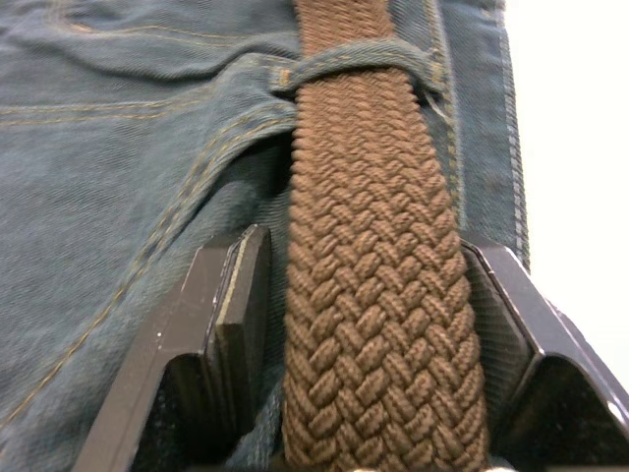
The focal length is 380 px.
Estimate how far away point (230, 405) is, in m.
0.062
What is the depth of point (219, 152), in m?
0.095
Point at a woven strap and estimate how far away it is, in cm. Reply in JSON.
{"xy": [378, 324], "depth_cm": 6.0}
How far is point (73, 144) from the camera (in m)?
0.130
